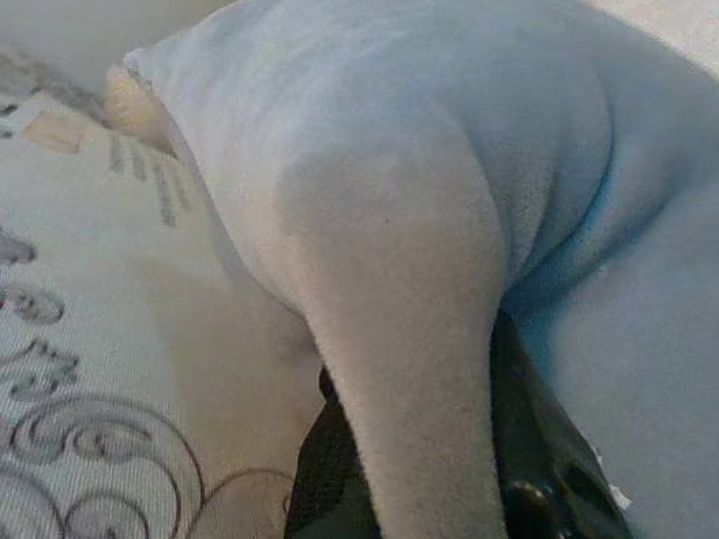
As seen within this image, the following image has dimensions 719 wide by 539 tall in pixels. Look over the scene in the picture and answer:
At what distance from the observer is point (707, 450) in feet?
0.263

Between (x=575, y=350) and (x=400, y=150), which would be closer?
(x=400, y=150)

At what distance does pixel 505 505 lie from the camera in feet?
0.192

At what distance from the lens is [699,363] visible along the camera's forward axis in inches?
3.59

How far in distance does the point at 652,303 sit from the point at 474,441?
5.9cm

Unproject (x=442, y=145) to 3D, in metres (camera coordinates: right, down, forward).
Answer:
(0.011, -0.016, 0.073)

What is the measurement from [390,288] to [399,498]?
22 mm

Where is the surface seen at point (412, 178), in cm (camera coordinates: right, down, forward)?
(0.6, -1.1, 6.7)

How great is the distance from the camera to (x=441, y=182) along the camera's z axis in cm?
6.8

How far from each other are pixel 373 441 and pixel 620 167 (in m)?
0.074

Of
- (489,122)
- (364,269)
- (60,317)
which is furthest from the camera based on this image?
(60,317)

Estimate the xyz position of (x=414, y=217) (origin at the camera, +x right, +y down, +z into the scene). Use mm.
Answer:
(6, -6, 64)

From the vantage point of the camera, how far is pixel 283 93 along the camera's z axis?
104 mm

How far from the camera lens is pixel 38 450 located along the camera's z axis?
14.0cm

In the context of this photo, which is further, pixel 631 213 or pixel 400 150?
pixel 631 213

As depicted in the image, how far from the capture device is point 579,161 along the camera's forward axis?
0.320 ft

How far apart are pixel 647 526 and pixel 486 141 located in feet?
0.191

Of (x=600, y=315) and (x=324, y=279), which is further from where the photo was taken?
(x=600, y=315)

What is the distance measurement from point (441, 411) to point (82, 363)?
147mm

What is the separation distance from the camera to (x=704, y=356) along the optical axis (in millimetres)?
92

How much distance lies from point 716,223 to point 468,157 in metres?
0.067

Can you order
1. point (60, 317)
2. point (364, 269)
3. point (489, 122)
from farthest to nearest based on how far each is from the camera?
point (60, 317)
point (489, 122)
point (364, 269)

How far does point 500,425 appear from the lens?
0.062 m
